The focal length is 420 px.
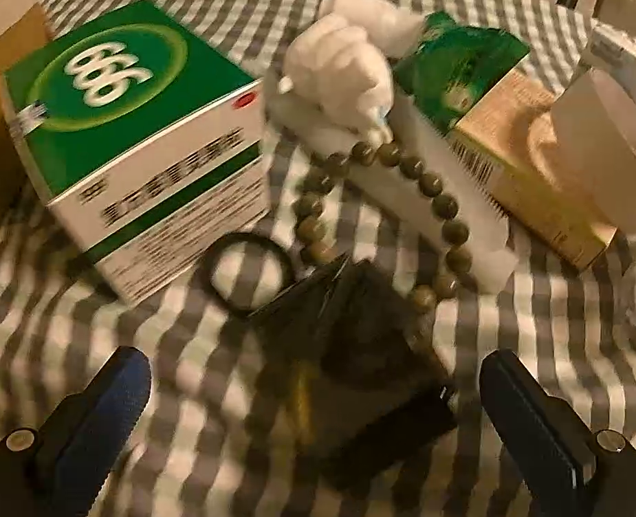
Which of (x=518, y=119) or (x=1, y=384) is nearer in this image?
(x=1, y=384)

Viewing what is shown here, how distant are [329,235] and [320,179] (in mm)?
28

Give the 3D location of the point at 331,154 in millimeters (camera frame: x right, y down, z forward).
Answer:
(7, -50, 198)

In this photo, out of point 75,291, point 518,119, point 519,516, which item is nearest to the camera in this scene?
point 519,516

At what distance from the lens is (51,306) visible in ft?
0.50

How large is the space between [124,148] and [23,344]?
0.339 ft

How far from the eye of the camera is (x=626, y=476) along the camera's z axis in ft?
0.18

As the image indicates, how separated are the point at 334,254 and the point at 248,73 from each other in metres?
0.09

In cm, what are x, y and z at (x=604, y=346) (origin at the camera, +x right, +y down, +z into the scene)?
(13.0, 4.2, 15.7)

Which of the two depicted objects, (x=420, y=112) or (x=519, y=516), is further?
(x=420, y=112)

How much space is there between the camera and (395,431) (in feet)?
0.40

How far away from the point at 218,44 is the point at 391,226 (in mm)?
172

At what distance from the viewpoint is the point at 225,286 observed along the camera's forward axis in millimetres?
170

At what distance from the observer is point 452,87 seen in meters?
0.18

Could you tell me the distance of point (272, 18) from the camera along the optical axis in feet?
0.89

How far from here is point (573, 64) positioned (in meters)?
0.26

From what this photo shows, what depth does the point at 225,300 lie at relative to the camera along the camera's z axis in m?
0.17

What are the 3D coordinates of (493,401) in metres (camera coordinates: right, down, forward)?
(0.045, 0.038, 0.098)

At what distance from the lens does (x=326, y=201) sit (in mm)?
195

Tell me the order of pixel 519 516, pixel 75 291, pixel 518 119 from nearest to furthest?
pixel 519 516 < pixel 75 291 < pixel 518 119

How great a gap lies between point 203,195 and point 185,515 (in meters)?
0.11

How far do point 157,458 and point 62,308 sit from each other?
7.3 centimetres

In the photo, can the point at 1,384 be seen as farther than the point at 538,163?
No
